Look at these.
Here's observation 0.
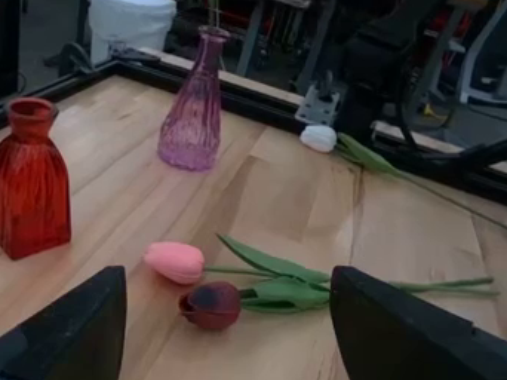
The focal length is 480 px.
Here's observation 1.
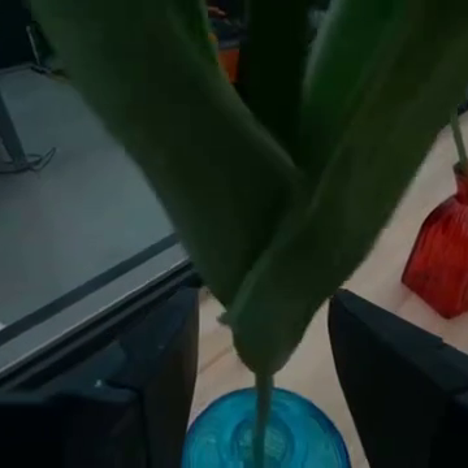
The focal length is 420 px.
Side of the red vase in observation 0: left.
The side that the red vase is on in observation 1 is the right.
